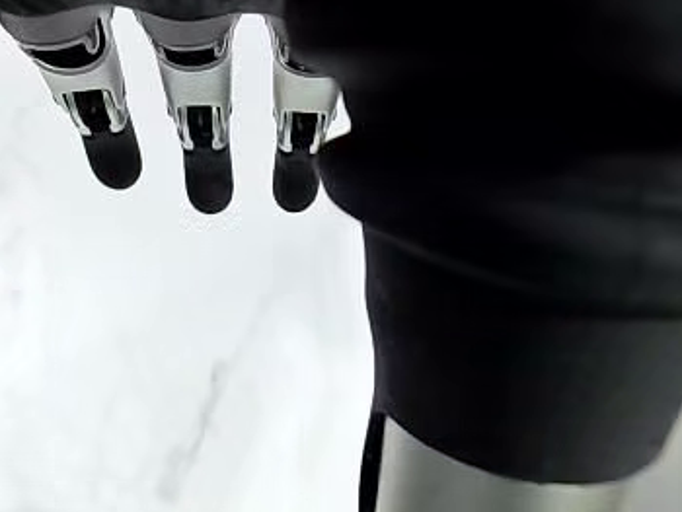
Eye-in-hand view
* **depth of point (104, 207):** 29.5 centimetres.
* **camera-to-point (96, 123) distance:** 15.2 centimetres.
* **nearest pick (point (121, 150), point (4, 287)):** Point (121, 150).
